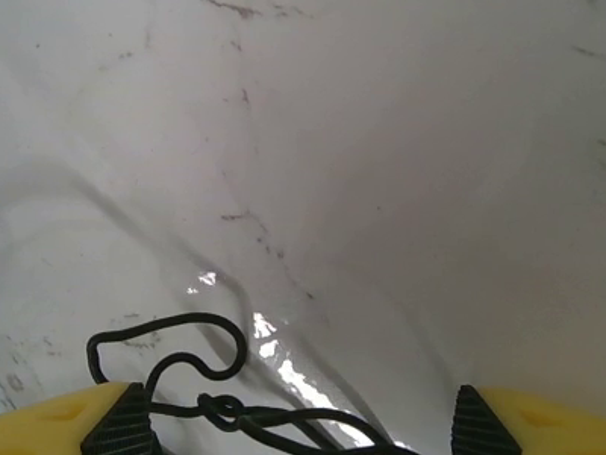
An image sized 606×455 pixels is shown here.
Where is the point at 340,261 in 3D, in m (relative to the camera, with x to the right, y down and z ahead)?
(0.007, 0.006, 0.106)

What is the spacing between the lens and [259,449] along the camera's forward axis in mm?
119

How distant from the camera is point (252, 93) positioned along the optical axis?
0.110 meters

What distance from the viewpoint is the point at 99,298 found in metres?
0.134

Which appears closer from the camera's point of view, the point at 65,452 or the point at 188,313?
the point at 65,452

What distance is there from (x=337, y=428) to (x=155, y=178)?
60 millimetres

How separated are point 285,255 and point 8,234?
77 mm

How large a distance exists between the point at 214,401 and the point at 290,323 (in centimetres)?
2.5

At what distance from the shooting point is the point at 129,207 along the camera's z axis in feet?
0.416

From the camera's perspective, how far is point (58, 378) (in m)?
0.143

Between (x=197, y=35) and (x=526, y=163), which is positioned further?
(x=197, y=35)

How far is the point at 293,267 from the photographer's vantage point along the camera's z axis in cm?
11.1

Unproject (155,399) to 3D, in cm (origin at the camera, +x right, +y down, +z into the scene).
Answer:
(-3.2, 3.7, 13.0)

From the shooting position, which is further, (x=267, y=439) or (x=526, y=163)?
(x=267, y=439)

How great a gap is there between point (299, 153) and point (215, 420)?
0.057 metres

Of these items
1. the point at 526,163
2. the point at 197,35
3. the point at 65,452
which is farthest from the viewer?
the point at 197,35

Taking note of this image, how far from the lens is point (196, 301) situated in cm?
12.2

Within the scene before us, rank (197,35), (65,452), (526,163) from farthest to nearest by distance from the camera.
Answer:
(197,35) > (526,163) > (65,452)

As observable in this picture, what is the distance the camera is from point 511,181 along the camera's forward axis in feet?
0.301

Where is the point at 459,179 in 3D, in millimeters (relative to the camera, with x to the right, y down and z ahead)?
(25, -8, 95)

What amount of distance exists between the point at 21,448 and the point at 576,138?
0.085 meters

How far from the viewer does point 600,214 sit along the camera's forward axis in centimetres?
8.7

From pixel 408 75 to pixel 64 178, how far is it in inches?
3.23
